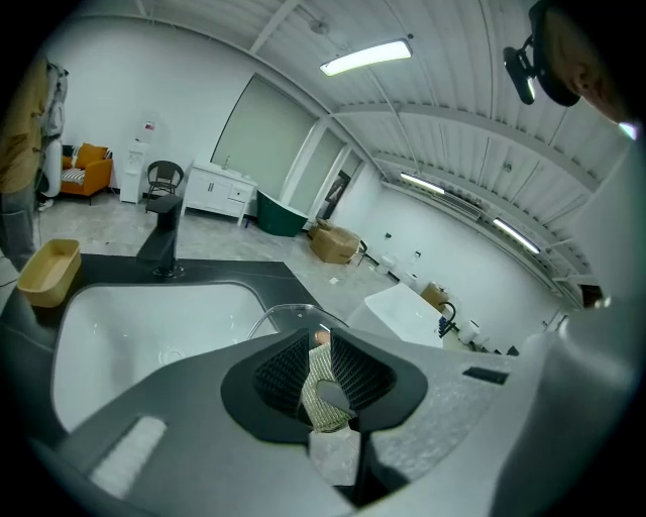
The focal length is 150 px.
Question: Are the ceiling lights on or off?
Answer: The ceiling lights are on.

Question: Can you tell how far the surface at [214, 140] is from the camera?
Answer: About 6.2 feet from the camera.

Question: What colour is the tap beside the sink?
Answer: Black

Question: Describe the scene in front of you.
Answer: A white sink set in a dark counter is close by, with a black tap and a yellow container beside it. Beyond is a large white-walled room with bathroom fixtures, an armchair, a cabinet and cardboard boxes. Strip lights hang from the ribbed ceiling, and a person stands at the left edge.

Question: How far does the point at [274, 314] lie from the point of view of this shot?
Answer: Roughly 1.2 feet from the viewpoint.

